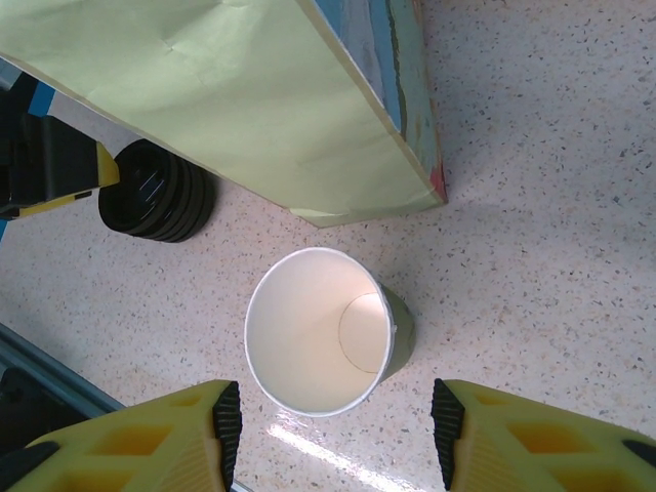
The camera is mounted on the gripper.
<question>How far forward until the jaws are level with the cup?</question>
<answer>17.9 cm</answer>
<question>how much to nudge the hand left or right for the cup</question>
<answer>Left by 0.2 cm</answer>
